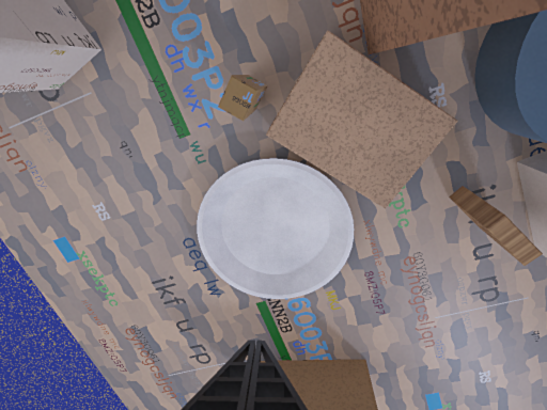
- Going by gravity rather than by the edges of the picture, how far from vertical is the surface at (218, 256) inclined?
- 50°
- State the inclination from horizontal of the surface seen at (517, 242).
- 0°
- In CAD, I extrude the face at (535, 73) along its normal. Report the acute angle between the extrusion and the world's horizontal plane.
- 90°
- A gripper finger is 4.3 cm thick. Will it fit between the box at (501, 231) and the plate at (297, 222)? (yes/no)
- yes
